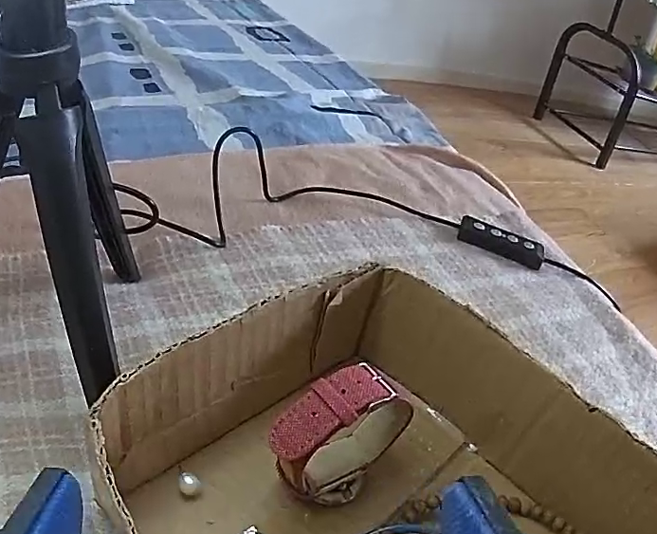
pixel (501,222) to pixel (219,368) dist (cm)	32.2
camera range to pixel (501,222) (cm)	48.0
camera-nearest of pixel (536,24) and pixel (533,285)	pixel (533,285)
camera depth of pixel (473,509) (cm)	10.2
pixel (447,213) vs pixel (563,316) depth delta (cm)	8.4
